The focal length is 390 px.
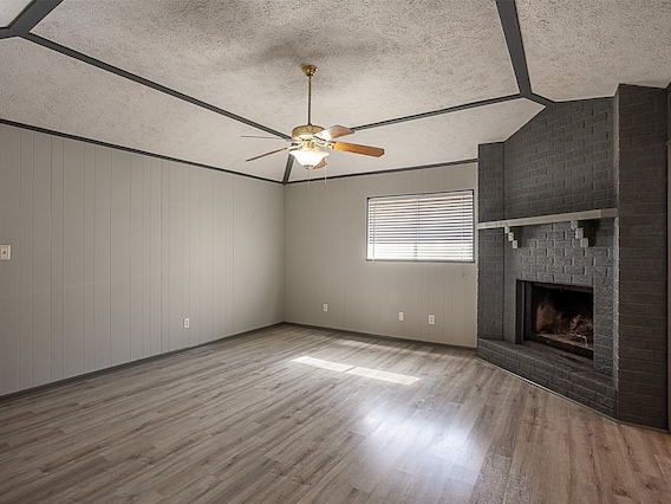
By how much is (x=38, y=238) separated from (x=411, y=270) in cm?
455

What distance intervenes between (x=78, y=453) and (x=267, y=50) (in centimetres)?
318

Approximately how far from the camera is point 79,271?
4059 mm

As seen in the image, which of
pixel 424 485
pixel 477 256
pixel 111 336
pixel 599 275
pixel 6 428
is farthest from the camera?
pixel 477 256

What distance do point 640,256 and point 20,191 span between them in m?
5.46

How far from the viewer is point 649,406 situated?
3.20m

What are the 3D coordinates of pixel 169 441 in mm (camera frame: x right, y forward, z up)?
(-1209, 2817, -1379)

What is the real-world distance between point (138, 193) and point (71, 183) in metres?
0.76

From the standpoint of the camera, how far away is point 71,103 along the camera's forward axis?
11.6ft

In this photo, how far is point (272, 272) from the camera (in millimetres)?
6823

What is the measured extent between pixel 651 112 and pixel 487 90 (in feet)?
4.18

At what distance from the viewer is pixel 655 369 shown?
3.19 meters

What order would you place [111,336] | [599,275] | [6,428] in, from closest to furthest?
1. [6,428]
2. [599,275]
3. [111,336]

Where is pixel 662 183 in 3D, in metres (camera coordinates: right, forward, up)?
(2.57, 3.19, 0.53)

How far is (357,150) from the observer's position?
3267 millimetres

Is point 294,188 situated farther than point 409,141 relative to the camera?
Yes

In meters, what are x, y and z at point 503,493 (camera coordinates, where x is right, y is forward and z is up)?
(0.96, 2.30, -1.39)

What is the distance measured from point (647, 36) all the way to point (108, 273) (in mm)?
5147

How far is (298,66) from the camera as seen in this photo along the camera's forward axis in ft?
10.7

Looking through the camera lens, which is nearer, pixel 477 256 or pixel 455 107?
pixel 455 107

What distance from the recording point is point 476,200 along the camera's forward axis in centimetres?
535

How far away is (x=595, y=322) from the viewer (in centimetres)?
372

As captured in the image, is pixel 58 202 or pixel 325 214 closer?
pixel 58 202
